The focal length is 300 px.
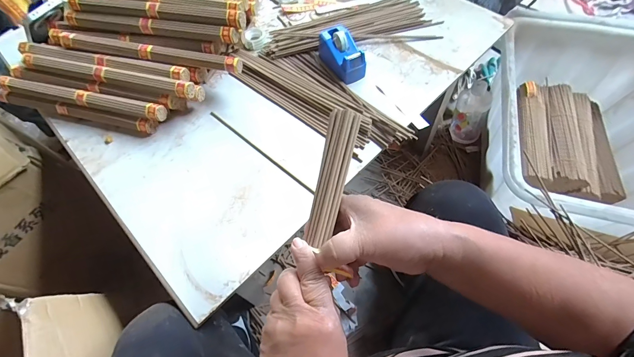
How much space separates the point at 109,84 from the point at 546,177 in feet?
3.077

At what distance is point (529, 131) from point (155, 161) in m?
0.873

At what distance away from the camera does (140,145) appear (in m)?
0.514

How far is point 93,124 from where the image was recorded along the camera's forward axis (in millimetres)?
530

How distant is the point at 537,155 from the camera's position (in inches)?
29.50

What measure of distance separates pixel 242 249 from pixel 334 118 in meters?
0.238

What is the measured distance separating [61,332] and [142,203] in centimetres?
20.0

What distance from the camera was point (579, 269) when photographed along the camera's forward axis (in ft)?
0.798

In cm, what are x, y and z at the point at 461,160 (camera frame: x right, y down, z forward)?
(44.6, -5.6, 93.8)

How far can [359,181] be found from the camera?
94.8 centimetres

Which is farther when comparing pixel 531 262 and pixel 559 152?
pixel 559 152

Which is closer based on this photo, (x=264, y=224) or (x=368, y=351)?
(x=264, y=224)

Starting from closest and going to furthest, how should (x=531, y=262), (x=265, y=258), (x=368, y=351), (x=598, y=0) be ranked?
1. (x=531, y=262)
2. (x=265, y=258)
3. (x=368, y=351)
4. (x=598, y=0)

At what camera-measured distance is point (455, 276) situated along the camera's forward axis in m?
0.251

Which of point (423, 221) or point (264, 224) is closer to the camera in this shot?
point (423, 221)

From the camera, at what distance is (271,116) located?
20.29 inches

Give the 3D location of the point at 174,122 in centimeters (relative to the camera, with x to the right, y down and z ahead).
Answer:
(-24.9, -9.8, 53.0)

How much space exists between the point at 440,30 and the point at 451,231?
536 mm

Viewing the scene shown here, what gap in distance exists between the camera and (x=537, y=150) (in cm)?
75.4

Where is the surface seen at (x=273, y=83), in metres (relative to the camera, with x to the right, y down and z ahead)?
(-0.081, -0.176, 0.558)

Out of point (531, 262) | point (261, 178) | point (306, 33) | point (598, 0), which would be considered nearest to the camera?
point (531, 262)

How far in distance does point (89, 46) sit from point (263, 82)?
30.2cm

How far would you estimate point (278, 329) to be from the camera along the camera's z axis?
0.232m
